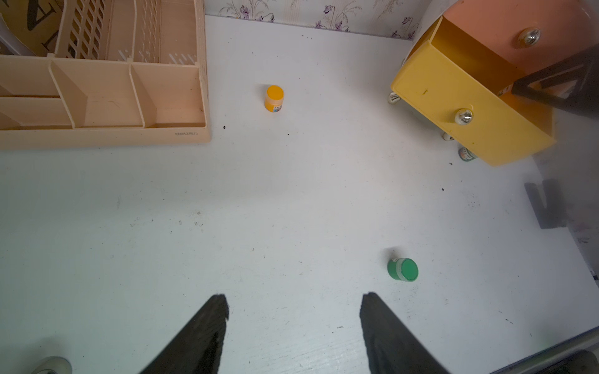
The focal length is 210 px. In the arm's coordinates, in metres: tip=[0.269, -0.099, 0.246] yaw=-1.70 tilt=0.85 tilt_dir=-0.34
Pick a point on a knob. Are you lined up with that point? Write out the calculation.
Knob: at (465, 114)
Going straight down, the gripper lands at: (258, 278)
Gap right in the image ≈ 0.279 m
Gap up in the image ≈ 0.210 m
Image right, in the arm's axes = (cos(yaw), sin(yaw)) = (cos(-1.70), sin(-1.70)) = (-0.129, -0.992)
Image up, in the arm's axes = (-sin(yaw), cos(yaw)) = (0.992, -0.129)
Move = gap right × image right + gap up × image up = 0.279 × (-0.129, -0.992) + 0.210 × (0.992, -0.129) = (0.172, -0.304) m
Goal = tip + move = (0.269, -0.099) + (0.172, -0.304) = (0.441, -0.403) m
Distance to move = √(0.172² + (-0.304)²) = 0.349 m
Lined up (within 0.02 m)? 0.349 ≥ 0.02, so no
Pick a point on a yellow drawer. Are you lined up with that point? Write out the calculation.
Yellow drawer: at (452, 75)
Going straight down, the gripper lands at: (258, 278)
Gap right in the image ≈ 0.242 m
Gap up in the image ≈ 0.247 m
Image right, in the arm's axes = (cos(yaw), sin(yaw)) = (cos(-1.70), sin(-1.70)) = (-0.129, -0.992)
Image up, in the arm's axes = (-sin(yaw), cos(yaw)) = (0.992, -0.129)
Move = gap right × image right + gap up × image up = 0.242 × (-0.129, -0.992) + 0.247 × (0.992, -0.129) = (0.214, -0.272) m
Goal = tip + move = (0.269, -0.099) + (0.214, -0.272) = (0.483, -0.371) m
Distance to move = √(0.214² + (-0.272)²) = 0.346 m
Lined up (within 0.02 m)? 0.346 ≥ 0.02, so no
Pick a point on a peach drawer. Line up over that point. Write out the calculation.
Peach drawer: at (494, 21)
Going straight down, the gripper lands at: (258, 278)
Gap right in the image ≈ 0.294 m
Gap up in the image ≈ 0.314 m
Image right, in the arm's axes = (cos(yaw), sin(yaw)) = (cos(-1.70), sin(-1.70)) = (-0.129, -0.992)
Image up, in the arm's axes = (-sin(yaw), cos(yaw)) = (0.992, -0.129)
Move = gap right × image right + gap up × image up = 0.294 × (-0.129, -0.992) + 0.314 × (0.992, -0.129) = (0.274, -0.332) m
Goal = tip + move = (0.269, -0.099) + (0.274, -0.332) = (0.543, -0.431) m
Distance to move = √(0.274² + (-0.332)²) = 0.430 m
Lined up before moving (within 0.02 m)? 0.430 ≥ 0.02, so no
